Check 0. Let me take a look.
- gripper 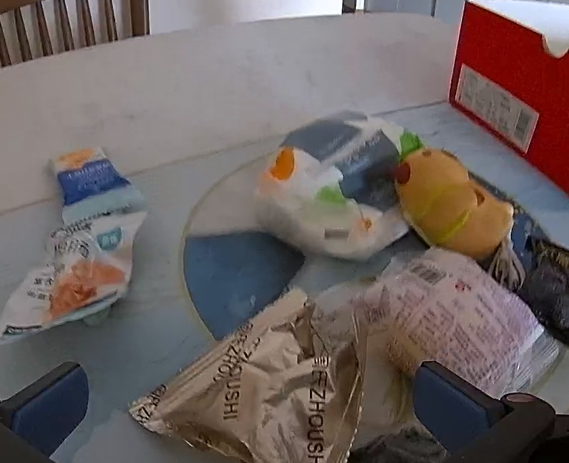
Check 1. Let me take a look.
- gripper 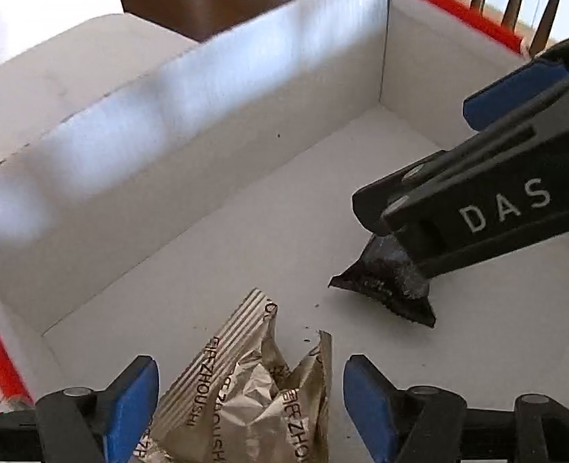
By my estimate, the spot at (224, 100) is 10.0 in from the camera.
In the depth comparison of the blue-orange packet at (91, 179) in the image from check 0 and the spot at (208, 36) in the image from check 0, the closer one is the blue-orange packet at (91, 179) in the image from check 0.
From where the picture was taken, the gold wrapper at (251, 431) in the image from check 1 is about 7.1 in away.
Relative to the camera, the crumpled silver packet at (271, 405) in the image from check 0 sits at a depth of 6.9 in.
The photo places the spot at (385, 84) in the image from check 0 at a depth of 19.5 in.
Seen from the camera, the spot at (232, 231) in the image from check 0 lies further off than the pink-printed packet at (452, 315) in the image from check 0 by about 4.1 in.
